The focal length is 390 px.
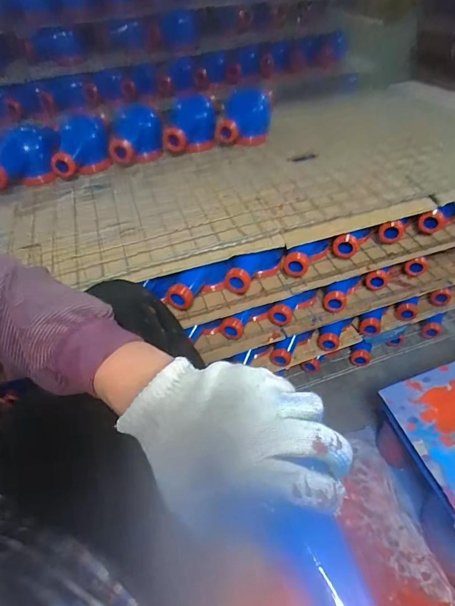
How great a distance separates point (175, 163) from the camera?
0.816 m

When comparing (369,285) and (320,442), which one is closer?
(320,442)

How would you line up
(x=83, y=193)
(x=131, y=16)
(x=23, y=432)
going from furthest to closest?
(x=131, y=16) → (x=83, y=193) → (x=23, y=432)

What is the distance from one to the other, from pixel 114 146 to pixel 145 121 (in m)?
0.092

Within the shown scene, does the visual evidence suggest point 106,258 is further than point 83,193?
No

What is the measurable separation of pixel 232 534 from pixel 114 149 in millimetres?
778

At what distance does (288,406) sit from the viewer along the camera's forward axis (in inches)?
9.89

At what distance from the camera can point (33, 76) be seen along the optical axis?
3.317 ft

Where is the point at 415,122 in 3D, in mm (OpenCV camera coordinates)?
(378, -362, 796)

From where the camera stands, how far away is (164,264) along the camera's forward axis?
22.30 inches

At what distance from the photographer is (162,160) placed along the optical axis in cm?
83.3

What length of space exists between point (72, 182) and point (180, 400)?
0.676 m

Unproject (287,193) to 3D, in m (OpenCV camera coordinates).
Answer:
(0.103, -0.186, 0.676)

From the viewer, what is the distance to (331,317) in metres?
0.745

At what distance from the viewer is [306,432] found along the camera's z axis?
233mm

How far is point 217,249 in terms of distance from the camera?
1.913 feet

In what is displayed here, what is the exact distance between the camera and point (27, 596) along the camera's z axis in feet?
0.975

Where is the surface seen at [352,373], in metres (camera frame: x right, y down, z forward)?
(0.291, 0.166, 0.890)

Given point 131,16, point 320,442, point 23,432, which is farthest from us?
point 131,16

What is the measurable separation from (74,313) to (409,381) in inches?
19.42

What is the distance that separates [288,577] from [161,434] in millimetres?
551

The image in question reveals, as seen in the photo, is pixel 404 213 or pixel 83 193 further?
pixel 83 193
